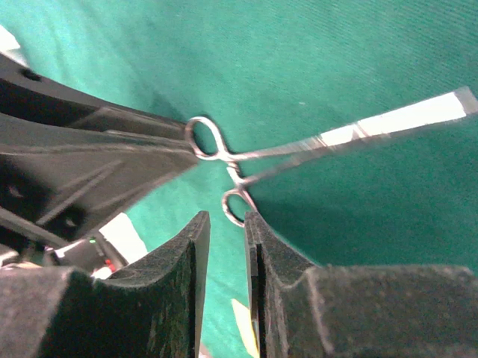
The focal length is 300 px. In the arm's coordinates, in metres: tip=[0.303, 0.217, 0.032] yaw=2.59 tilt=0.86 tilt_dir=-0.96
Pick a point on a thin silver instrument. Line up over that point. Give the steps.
Thin silver instrument: at (457, 104)
Where the gripper would land: (245, 205)
Error right in the picture ≈ 0.074 m
Error up in the picture ≈ 0.074 m
Picture right, in the arm's axes = (cos(yaw), sin(yaw)) = (cos(2.59), sin(2.59)) = (-0.852, 0.524)
Picture up, in the arm's axes = (-sin(yaw), cos(yaw)) = (-0.524, -0.852)
Move = error right × picture right + error up × picture up = 0.074 × (-0.852, 0.524) + 0.074 × (-0.524, -0.852) = (-0.102, -0.024) m
New position = tip + move = (0.303, 0.217) + (-0.102, -0.024) = (0.201, 0.193) m
Length of the move = √((-0.102)² + (-0.024)²) = 0.105 m
Lined up before the move (within 0.02 m)? 0.105 ≥ 0.02, so no
